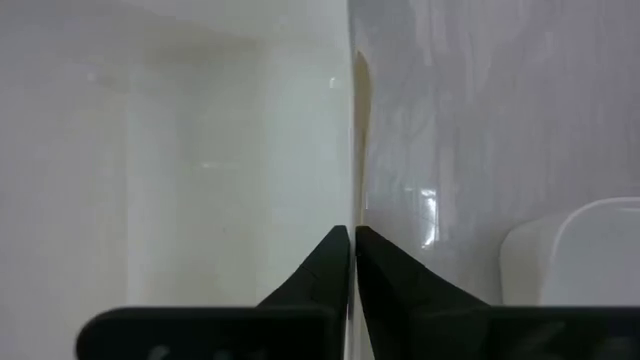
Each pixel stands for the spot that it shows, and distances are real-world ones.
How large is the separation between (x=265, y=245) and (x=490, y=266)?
0.144 meters

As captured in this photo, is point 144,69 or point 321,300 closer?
point 321,300

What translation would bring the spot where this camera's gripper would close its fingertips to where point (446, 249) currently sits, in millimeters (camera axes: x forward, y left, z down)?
(97, -69, 23)

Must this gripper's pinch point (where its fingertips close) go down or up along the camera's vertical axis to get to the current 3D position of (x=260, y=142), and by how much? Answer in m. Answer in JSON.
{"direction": "up", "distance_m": 0.047}

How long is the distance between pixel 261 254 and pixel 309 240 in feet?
0.111

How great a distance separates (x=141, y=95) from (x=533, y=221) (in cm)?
27.2

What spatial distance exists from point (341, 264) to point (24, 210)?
27.8cm

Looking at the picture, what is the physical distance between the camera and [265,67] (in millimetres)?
224

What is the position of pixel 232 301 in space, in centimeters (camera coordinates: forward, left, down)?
(21.7, 6.1, 8.0)

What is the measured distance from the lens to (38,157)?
23.9 centimetres

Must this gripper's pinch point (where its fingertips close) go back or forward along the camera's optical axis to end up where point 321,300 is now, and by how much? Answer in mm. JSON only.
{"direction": "back", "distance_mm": 50}

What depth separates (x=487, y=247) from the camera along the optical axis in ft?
0.664

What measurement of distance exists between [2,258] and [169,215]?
13.0 cm

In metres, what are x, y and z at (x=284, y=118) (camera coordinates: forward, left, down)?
(0.220, 0.026, -0.044)

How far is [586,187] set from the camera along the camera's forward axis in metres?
0.197

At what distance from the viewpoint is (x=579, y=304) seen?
0.190 m

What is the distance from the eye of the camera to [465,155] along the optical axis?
0.211m

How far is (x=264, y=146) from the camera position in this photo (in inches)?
8.68

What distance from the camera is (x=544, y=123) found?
0.674 feet

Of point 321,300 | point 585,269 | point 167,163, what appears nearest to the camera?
point 321,300

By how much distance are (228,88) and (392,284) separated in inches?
7.81

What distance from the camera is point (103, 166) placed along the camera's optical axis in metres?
0.236

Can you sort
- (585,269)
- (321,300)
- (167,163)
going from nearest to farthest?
1. (321,300)
2. (585,269)
3. (167,163)

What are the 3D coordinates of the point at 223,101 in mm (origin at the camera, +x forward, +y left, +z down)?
(226, 69, -57)

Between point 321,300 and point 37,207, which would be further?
point 37,207

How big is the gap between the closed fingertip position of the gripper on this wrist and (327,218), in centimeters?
10.5
